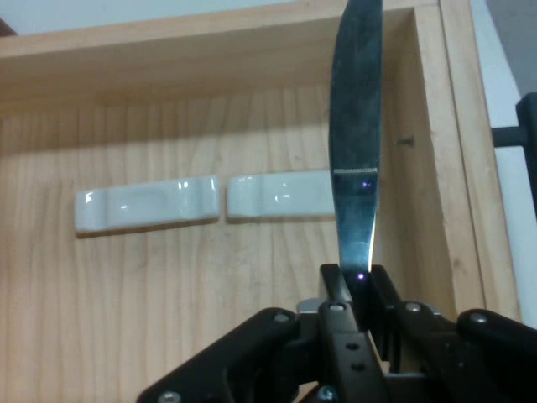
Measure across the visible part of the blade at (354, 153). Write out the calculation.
Physical size ≈ 1.7 cm
Opposite edges: (329, 153), (380, 153)
Apparent size = 380 − 329 = 51 px
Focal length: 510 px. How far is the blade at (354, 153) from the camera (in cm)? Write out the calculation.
Depth = focal length × physical size / apparent size = 510 × 1.7 / 51 = 17.0 cm
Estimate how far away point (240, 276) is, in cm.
37.8
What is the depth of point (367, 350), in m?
0.11
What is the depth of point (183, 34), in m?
0.34
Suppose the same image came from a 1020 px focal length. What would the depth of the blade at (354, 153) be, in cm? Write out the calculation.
Depth = focal length × physical size / apparent size = 1020 × 1.7 / 51 = 34.0 cm
